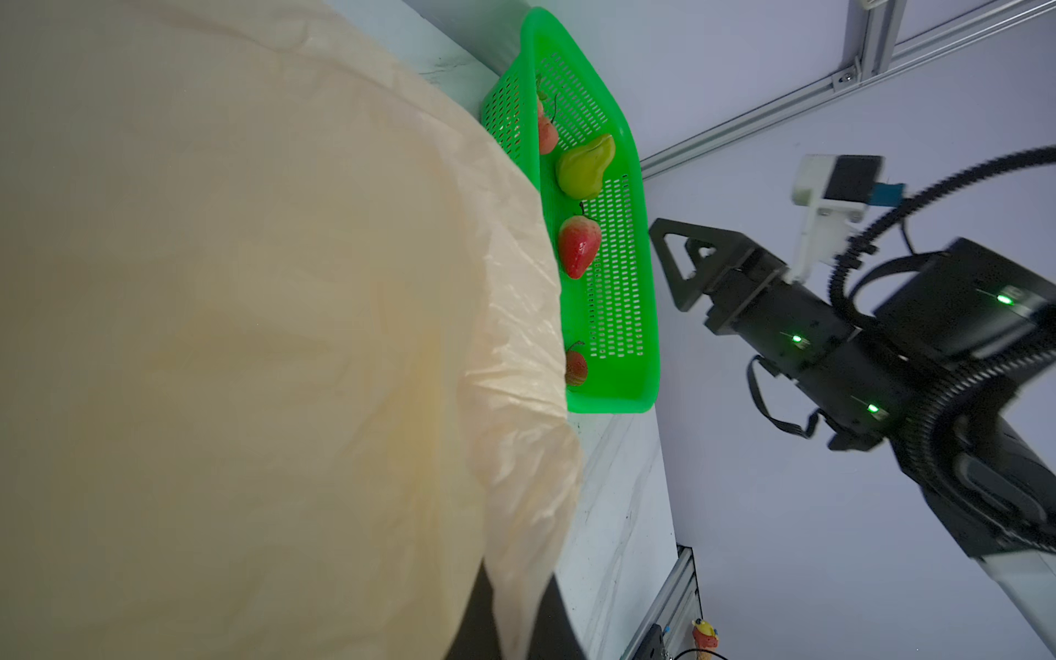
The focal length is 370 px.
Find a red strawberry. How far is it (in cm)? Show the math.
Pixel: (581, 232)
Edges: (557, 237), (596, 256)
Span in pixels = √((596 − 557)² + (256 − 237)²) = 43 px
Physical span ≈ 5.5 cm
Distance = focal length × physical span / span in pixels = 370 × 5.5 / 43 = 47.3 cm
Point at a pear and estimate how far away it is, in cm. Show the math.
Pixel: (584, 161)
Edges: (558, 184), (612, 159)
Span in pixels = √((612 − 558)² + (184 − 159)²) = 60 px
Physical span ≈ 7.6 cm
Distance = focal length × physical span / span in pixels = 370 × 7.6 / 60 = 46.9 cm
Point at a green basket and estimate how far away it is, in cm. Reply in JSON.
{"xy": [606, 301], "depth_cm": 51.8}
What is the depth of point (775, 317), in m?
0.28
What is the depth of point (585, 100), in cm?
45.8
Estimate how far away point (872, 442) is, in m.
0.25
